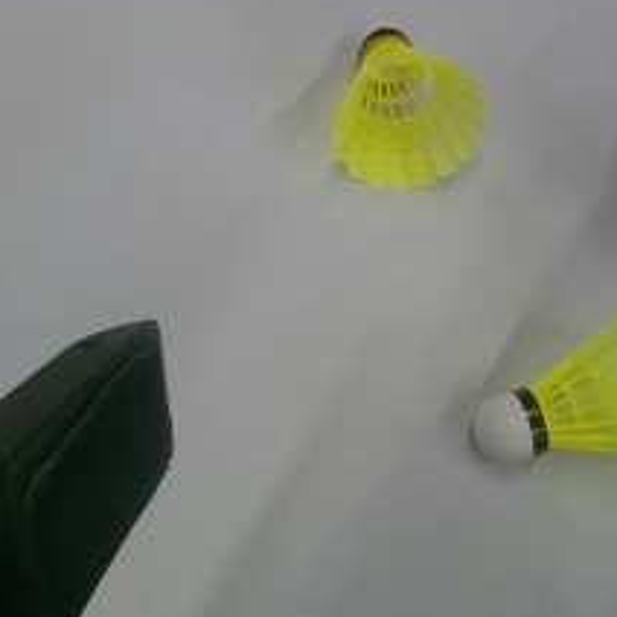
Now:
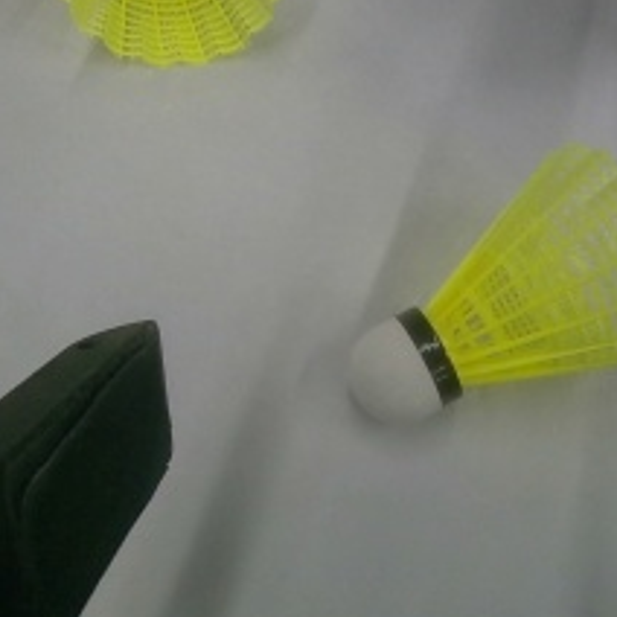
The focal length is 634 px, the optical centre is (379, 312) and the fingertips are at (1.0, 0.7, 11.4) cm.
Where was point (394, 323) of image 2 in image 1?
[510, 395]
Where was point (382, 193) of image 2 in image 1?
[509, 303]
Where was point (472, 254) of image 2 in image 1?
[570, 361]
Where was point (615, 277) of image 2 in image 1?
out of view
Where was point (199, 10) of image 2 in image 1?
[406, 151]
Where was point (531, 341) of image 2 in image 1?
[599, 427]
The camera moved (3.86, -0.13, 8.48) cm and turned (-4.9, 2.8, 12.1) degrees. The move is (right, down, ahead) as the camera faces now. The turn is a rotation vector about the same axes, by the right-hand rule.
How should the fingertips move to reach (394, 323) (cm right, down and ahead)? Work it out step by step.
Same point in image 1: (510, 395)
Lens distortion: small
With the camera's turn undone = (510, 395) rotated by (4.9, -2.8, -12.1) degrees = (486, 315)
Disparity in x = 486 - 394 = 92 px
Pixels from centre = 486 - 379 = 107 px
Depth = (focal length · move right - pixels from centre · move ahead) / disparity = (634 · 3.86 - 107 · 8.48) / 92 = (2447.24 - 907.36) / 92 = 1539.88 / 92 = 16.7 cm
Right of the camera = (x - centre x) · depth / focal length = (394 - 379) · 16.7 / 634 = 0.4 cm
Down from the camera = (y - centre y) · depth / focal length = (323 - 312) · 16.7 / 634 = 0.3 cm
From the fingertips = (right, down, depth) - fingertips = (0.4, 0.3, 16.7) - (1.0, 0.7, 11.4) = (-0.6, -0.4, 5.3) cm
Between the fingers? no
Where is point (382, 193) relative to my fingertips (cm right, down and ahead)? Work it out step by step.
Same point in image 1: (509, 303)
Lens distortion: small
With the camera's turn undone = (509, 303) rotated by (4.9, -2.8, -12.1) degrees = (468, 225)
Disparity in x = 468 - 382 = 86 px
Pixels from centre = 468 - 379 = 89 px
Depth = (focal length · move right - pixels from centre · move ahead) / disparity = (634 · 3.86 - 89 · 8.48) / 86 = (2447.24 - 754.72) / 86 = 1692.52 / 86 = 19.7 cm
Right of the camera = (x - centre x) · depth / focal length = (382 - 379) · 19.7 / 634 = 0.1 cm
Down from the camera = (y - centre y) · depth / focal length = (193 - 312) · 19.7 / 634 = -3.7 cm
From the fingertips = (right, down, depth) - fingertips = (0.1, -3.7, 19.7) - (1.0, 0.7, 11.4) = (-0.9, -4.4, 8.3) cm
Between the fingers? no
